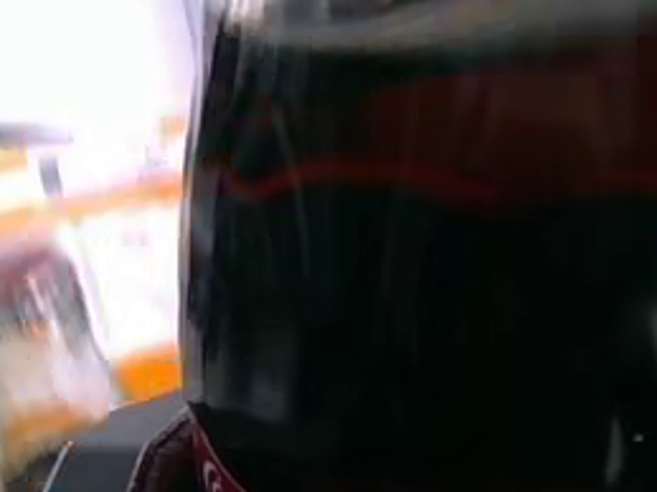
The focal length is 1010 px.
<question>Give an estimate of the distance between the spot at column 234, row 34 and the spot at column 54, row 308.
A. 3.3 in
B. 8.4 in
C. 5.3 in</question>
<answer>C.</answer>
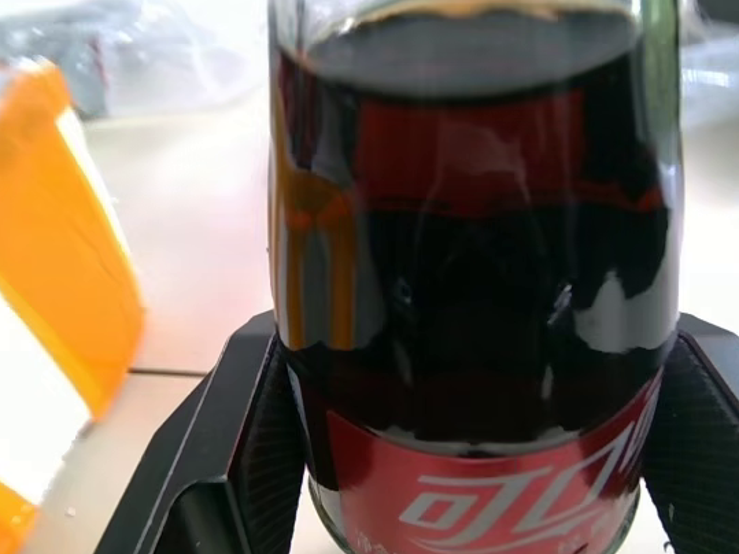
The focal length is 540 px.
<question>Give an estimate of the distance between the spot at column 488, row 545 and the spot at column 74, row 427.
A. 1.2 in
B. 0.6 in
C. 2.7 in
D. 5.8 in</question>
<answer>D.</answer>
